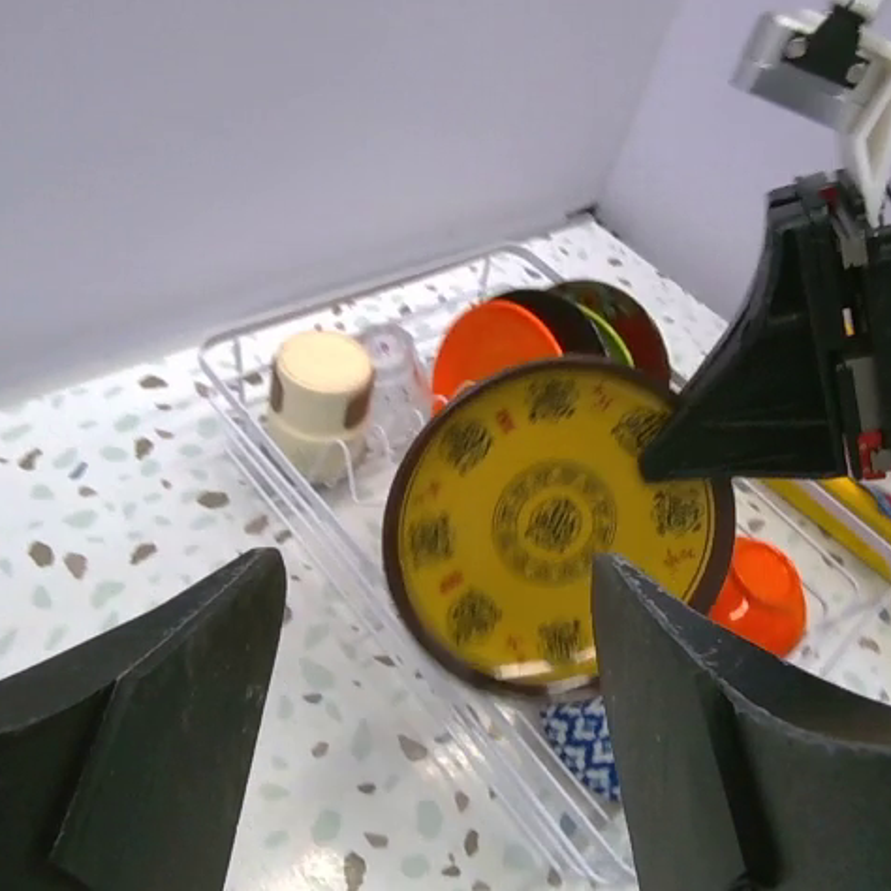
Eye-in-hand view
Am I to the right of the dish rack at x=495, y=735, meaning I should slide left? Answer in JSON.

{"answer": false}

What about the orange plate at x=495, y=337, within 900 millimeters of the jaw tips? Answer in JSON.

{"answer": true}

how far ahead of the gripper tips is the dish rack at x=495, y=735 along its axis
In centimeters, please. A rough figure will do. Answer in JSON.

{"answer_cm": 9}

